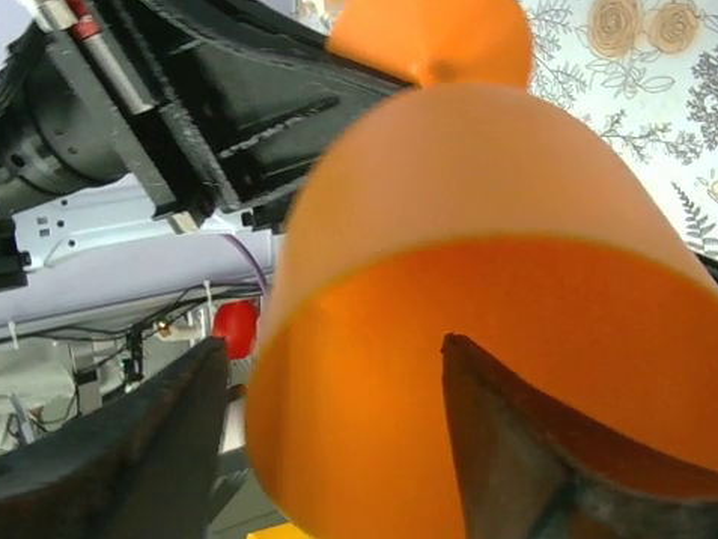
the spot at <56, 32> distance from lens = 20 cm.
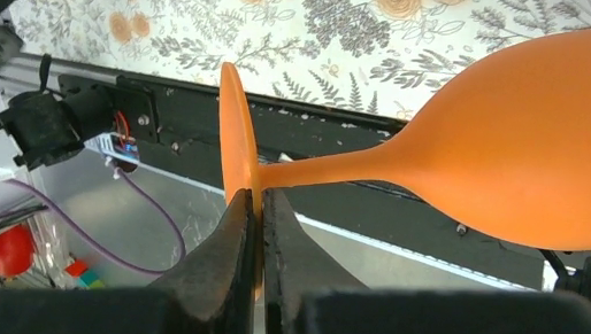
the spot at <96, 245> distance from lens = 84 cm.
